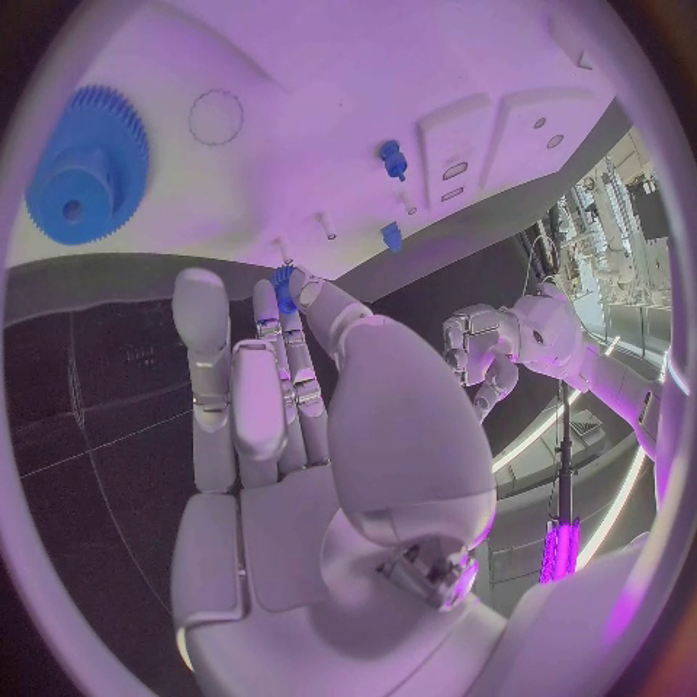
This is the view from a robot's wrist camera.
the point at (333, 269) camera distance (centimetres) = 27.9
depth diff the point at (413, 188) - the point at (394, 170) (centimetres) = 4.7
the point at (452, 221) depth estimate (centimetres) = 24.5
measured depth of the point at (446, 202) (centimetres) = 17.2
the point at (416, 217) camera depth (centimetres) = 20.4
